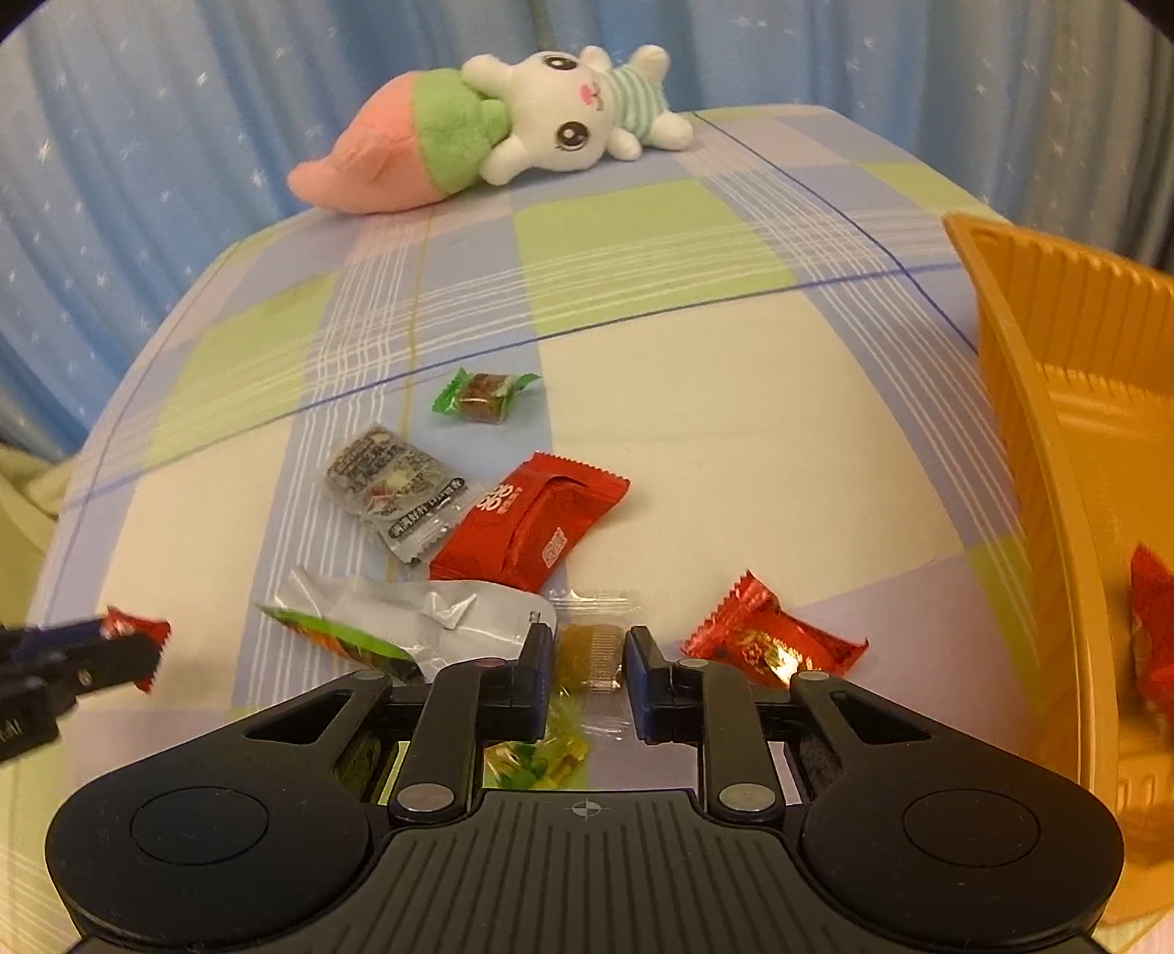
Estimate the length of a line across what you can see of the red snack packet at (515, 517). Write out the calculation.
Actual size ≈ 3.4 cm
Edges: (489, 493), (560, 558)
Apparent size = √((560 − 489)² + (558 − 493)²) = 96 px
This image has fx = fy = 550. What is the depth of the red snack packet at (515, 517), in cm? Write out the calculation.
Distance = focal length × actual size / apparent size = 550 × 3.4 / 96 = 19.5 cm
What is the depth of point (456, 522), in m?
0.197
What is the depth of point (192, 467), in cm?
28.3
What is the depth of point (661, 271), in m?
0.296
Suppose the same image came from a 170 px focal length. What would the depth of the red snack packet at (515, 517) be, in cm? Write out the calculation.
Distance = focal length × actual size / apparent size = 170 × 3.4 / 96 = 6.0 cm
